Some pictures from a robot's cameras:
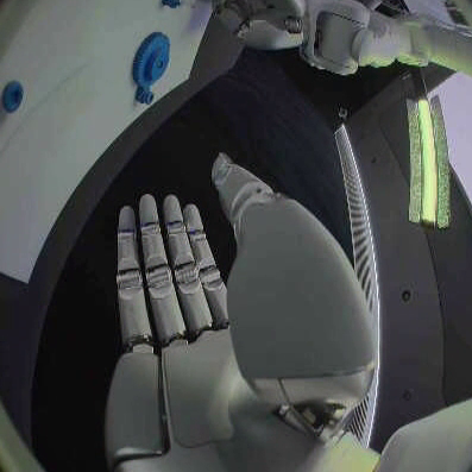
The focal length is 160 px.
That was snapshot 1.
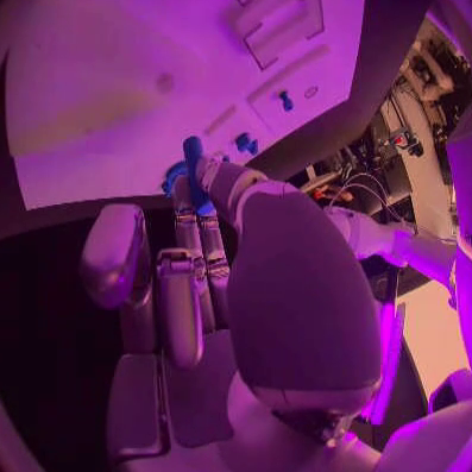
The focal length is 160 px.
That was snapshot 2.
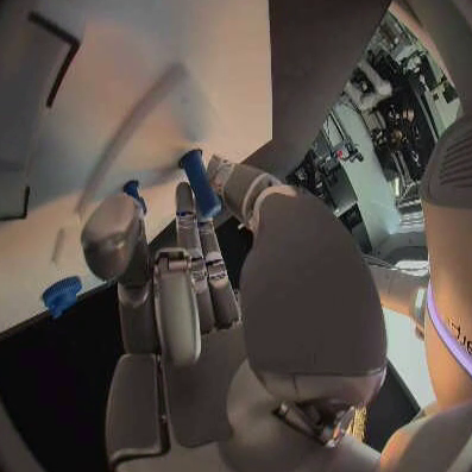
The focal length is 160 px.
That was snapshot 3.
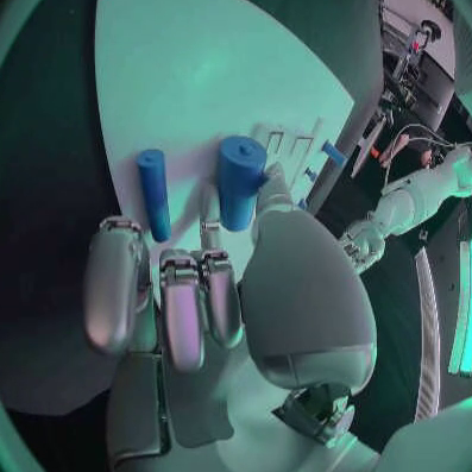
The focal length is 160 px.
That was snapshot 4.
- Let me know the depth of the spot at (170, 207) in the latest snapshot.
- About 11.5 centimeters
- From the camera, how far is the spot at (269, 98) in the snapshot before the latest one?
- About 12.2 centimeters
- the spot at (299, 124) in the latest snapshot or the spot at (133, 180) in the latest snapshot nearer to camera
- The spot at (133, 180) in the latest snapshot
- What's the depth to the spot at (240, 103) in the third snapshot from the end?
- About 17.2 centimeters
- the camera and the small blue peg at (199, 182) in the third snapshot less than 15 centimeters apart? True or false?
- True
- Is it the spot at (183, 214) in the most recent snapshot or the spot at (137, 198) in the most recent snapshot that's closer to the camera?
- The spot at (137, 198) in the most recent snapshot
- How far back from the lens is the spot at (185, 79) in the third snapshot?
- About 6.5 centimeters
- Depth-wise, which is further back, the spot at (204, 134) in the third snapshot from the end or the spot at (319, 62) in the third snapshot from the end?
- The spot at (204, 134) in the third snapshot from the end
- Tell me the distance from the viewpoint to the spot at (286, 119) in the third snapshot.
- About 18.0 centimeters
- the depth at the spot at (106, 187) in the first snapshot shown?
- About 20.8 centimeters
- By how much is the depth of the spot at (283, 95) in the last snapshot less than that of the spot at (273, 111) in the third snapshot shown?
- 3.2 centimeters
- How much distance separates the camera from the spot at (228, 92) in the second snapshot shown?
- About 15.1 centimeters
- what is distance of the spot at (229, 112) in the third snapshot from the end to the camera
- About 18.1 centimeters
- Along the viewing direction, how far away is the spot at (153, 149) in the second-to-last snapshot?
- About 8.9 centimeters
